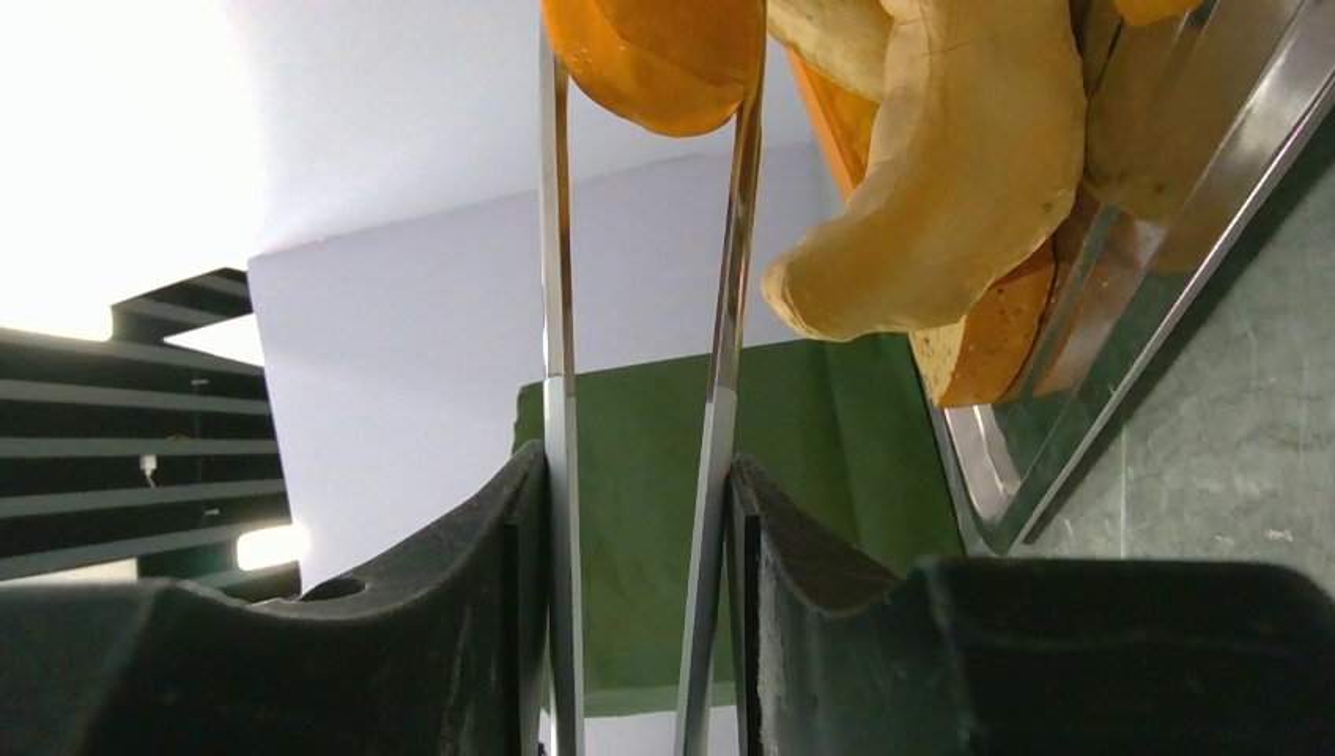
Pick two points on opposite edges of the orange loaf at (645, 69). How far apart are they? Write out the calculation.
Physical span ≈ 3.6 cm
Opposite edges: (567, 69), (751, 69)
Span in the image = 751 − 567 = 184 px
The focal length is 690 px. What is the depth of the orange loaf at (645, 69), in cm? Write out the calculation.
Depth = focal length × physical span ÷ span in the image = 690 × 3.6 ÷ 184 = 13.5 cm
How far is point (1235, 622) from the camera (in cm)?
3.1
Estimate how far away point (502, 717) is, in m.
0.085
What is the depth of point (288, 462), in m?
1.067
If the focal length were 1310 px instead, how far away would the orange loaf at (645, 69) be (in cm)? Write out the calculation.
Depth = focal length × physical span ÷ span in the image = 1310 × 3.6 ÷ 184 = 25.6 cm
